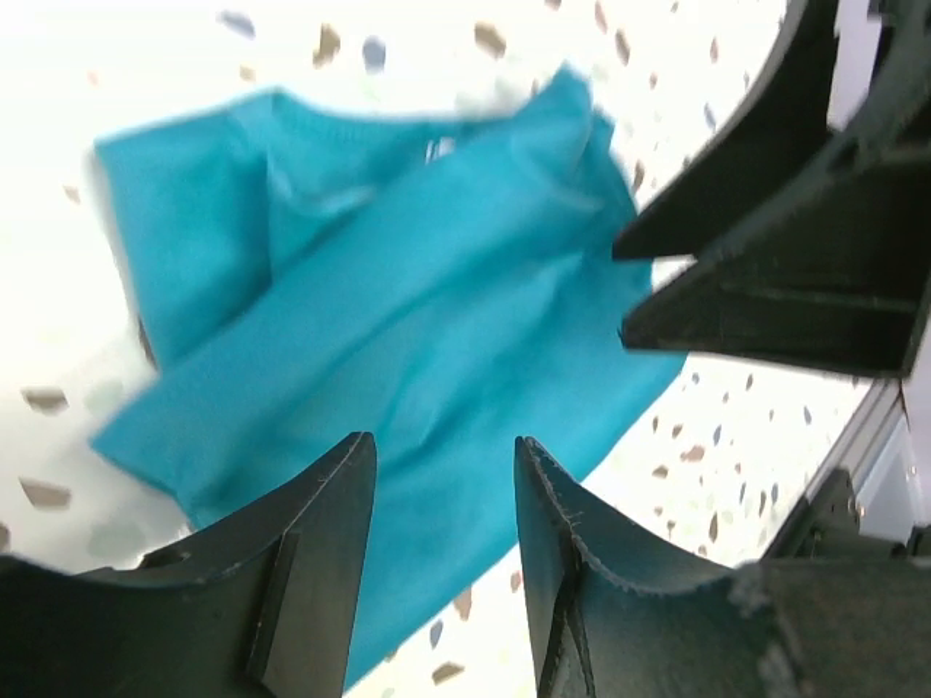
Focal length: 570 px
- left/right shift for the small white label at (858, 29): right: 13.9 cm
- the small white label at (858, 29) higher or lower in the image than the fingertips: higher
